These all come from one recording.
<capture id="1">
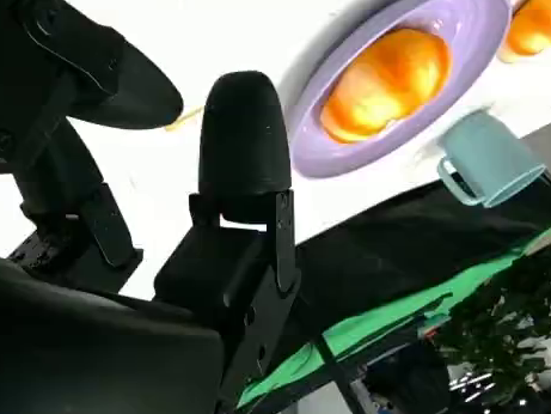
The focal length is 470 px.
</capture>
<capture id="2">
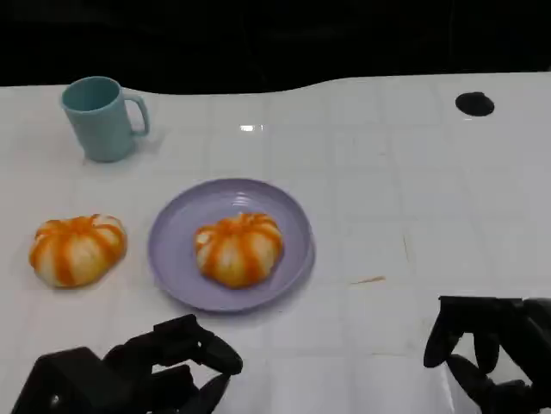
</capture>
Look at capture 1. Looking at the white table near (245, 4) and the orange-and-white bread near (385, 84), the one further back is the orange-and-white bread.
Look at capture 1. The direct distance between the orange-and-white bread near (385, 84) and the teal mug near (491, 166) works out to 29 cm.
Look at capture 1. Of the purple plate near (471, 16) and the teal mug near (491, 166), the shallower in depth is the purple plate.
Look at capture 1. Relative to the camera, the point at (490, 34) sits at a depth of 39 cm.
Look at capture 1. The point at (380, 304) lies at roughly 97 cm from the camera.
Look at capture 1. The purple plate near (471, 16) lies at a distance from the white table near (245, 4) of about 20 cm.
